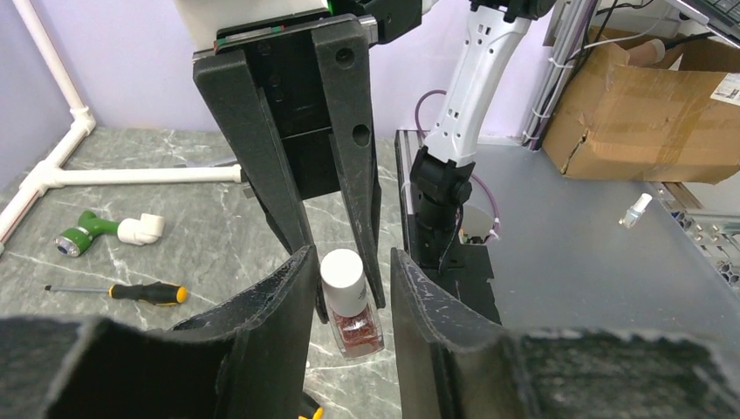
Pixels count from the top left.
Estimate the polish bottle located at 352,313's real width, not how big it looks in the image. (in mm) 17 mm
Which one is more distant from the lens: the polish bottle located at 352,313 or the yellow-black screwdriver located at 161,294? The yellow-black screwdriver
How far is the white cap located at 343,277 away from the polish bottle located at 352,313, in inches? 1 in
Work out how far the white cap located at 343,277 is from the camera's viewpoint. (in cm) 13 cm
